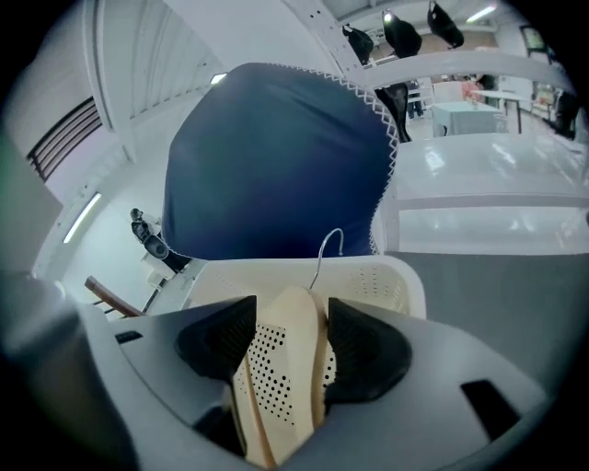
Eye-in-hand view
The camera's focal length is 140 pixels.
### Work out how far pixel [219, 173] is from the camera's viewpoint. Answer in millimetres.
204 mm from the camera.

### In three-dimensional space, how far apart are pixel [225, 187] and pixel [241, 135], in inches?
It comes to 3.5 in.

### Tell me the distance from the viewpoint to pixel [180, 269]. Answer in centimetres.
It's about 224.6 cm away.

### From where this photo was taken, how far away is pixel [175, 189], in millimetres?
The camera is 240 mm from pixel [175, 189].

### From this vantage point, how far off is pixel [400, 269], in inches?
Pixel [400, 269] sits about 3.4 in away.

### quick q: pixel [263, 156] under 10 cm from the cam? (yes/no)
No.

